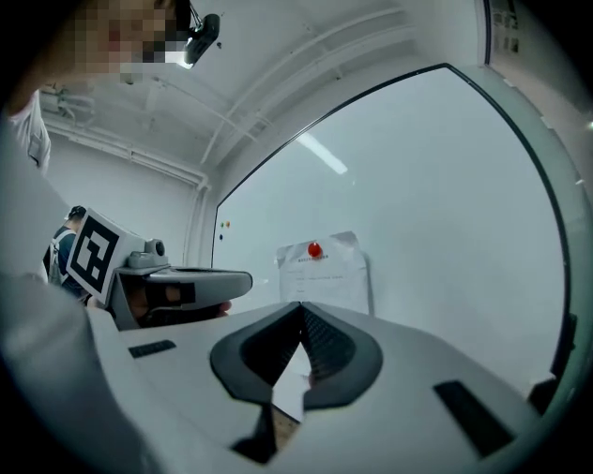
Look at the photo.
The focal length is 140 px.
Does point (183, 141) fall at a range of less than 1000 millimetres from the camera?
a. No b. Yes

a

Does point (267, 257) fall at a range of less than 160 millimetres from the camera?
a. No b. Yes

a

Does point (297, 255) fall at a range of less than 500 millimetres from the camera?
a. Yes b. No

a

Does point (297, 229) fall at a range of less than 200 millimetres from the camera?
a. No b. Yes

a

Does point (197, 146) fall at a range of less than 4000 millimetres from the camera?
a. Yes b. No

a

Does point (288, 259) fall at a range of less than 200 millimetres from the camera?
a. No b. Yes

a

